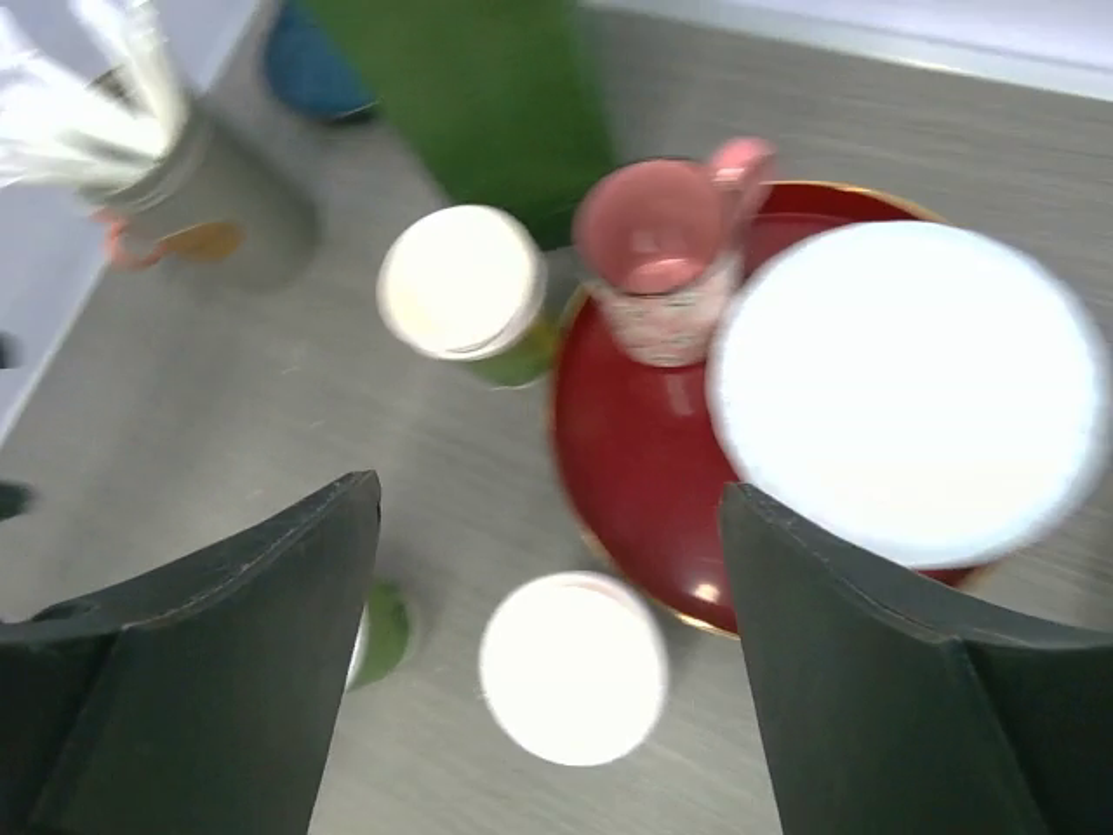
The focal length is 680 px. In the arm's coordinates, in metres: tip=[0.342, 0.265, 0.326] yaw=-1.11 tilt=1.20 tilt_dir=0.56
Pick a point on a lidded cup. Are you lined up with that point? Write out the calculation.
Lidded cup: pixel (574, 670)
Spot straight below the gripper: (673, 590)
Error right in the picture ~ -0.038 m
Error up in the picture ~ -0.043 m
Picture right, in the arm's axes = (cos(yaw), sin(yaw)) = (cos(-1.11), sin(-1.11)) = (0.445, -0.896)
Picture up, in the arm's axes = (-sin(yaw), cos(yaw)) = (0.896, 0.445)
Move = error right * picture right + error up * picture up = -0.038 * (0.445, -0.896) + (-0.043) * (0.896, 0.445) = (-0.055, 0.015) m
New position = tip + move = (0.342, 0.265) + (-0.055, 0.015) = (0.287, 0.280) m
Distance to move = sqrt((-0.055)**2 + 0.015**2) = 0.057 m
Lined up (within 0.02 m)? 0.057 >= 0.02, so no
